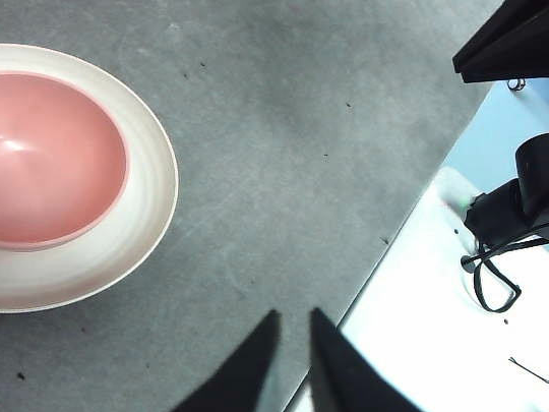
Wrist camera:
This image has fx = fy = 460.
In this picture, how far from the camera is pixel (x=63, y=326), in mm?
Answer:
I'd say 312 millimetres.
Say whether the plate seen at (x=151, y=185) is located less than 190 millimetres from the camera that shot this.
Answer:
no
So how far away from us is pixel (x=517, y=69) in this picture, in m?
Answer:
Estimated at 0.176 metres.
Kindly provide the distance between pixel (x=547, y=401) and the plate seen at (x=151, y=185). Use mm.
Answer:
approx 442 millimetres
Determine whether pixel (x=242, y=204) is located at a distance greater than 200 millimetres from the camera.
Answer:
yes
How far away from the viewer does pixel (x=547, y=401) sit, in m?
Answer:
Its depth is about 0.456 metres.
